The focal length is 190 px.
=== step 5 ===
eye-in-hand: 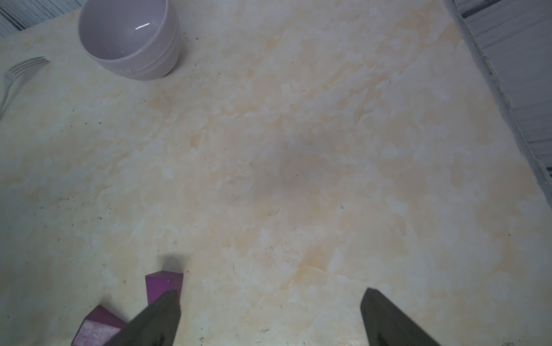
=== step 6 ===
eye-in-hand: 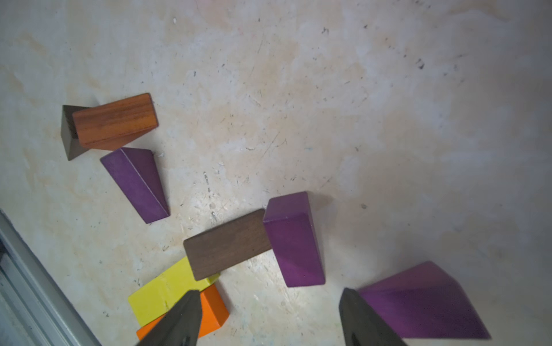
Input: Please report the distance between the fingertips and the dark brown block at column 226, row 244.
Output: Something like 6.1 cm.
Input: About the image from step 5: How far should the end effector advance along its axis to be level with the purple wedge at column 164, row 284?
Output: Estimated 7.5 cm.
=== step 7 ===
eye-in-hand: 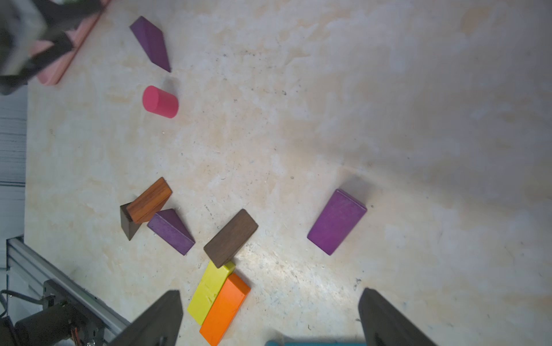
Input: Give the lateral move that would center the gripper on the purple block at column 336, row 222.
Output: 5.7 cm to the right or so.
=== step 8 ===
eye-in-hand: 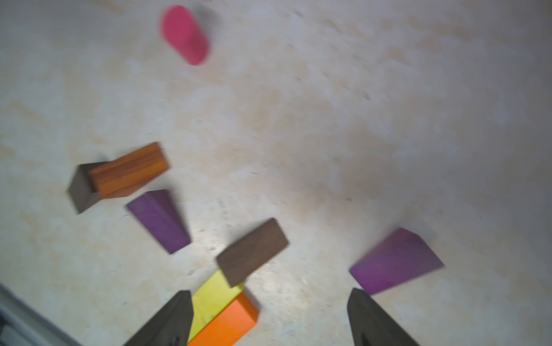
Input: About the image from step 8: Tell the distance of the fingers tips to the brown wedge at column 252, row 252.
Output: I'd put it at 8.2 cm.
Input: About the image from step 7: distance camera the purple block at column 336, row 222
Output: Roughly 17.6 cm.
